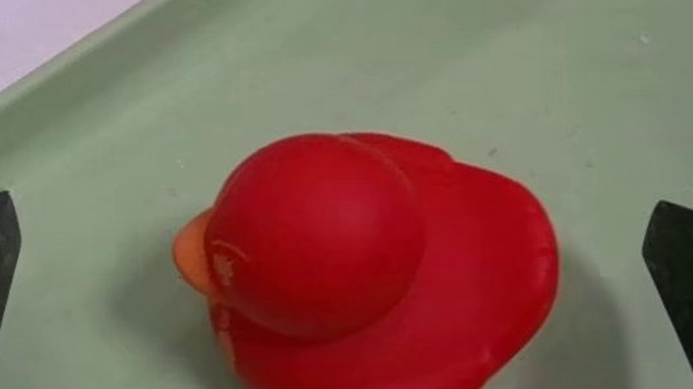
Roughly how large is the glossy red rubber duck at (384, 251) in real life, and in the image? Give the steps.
Actual span ≈ 4.6 cm
Opposite edges: (249, 387), (471, 166)
Apparent span = √((471 - 249)² + (387 - 166)²) = 313 px
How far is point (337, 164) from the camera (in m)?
0.104
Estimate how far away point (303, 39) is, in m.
0.161
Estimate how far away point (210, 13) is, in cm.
15.8
